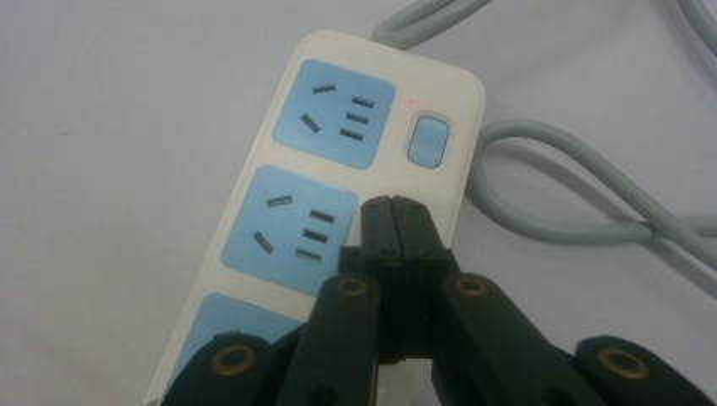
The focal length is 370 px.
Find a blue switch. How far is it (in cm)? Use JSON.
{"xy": [426, 141], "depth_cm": 12.3}
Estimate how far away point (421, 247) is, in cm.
7.9
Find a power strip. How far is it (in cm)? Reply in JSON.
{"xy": [339, 168], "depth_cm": 11.9}
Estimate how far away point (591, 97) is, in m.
0.16
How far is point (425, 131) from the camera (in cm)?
12.4
